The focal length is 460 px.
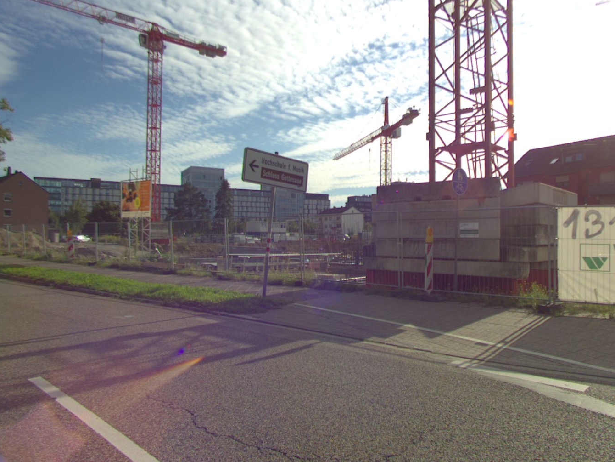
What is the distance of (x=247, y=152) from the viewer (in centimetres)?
975

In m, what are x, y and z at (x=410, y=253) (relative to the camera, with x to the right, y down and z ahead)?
(2.95, 0.61, 12.86)

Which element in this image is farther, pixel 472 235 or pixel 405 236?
pixel 405 236

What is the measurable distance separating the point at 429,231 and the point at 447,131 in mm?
4350

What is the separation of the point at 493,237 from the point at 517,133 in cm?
485

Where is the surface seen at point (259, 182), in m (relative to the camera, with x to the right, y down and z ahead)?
(-1.02, -1.01, 9.93)

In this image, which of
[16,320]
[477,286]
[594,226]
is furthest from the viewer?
[477,286]

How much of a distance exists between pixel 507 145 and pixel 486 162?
847 millimetres

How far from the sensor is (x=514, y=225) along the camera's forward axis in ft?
39.6

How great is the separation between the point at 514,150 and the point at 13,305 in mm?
14285

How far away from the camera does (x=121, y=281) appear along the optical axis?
639 inches

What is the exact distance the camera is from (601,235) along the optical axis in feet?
26.2

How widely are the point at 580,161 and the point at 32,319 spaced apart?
5788cm

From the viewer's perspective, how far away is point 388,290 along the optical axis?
11573mm

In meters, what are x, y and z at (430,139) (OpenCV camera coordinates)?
(3.91, -2.83, 14.19)

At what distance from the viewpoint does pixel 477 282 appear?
13.8 m

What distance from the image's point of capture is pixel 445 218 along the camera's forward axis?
12.1 metres

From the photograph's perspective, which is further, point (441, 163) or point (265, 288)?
point (441, 163)

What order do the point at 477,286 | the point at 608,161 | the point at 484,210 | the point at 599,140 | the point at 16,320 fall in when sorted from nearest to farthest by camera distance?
the point at 16,320 < the point at 484,210 < the point at 477,286 < the point at 608,161 < the point at 599,140

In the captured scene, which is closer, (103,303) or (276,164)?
(276,164)

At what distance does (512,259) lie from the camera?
10.9m

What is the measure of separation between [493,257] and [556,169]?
51.1 meters

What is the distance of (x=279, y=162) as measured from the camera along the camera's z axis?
404 inches
